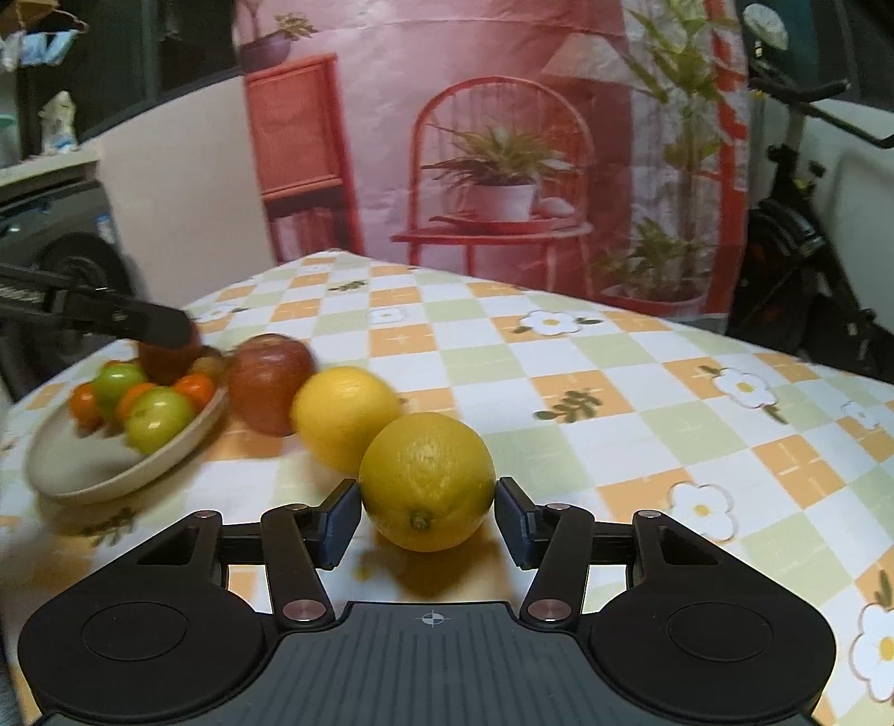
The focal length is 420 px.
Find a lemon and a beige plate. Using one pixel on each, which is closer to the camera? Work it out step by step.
Lemon: at (426, 472), depth ≈ 12.4 cm
Beige plate: at (94, 454), depth ≈ 23.9 cm
Depths: 12.4 < 23.9
Answer: lemon
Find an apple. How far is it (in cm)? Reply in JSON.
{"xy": [268, 369], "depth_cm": 22.1}
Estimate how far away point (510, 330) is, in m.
0.349
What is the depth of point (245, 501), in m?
0.204
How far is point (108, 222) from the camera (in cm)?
95.5
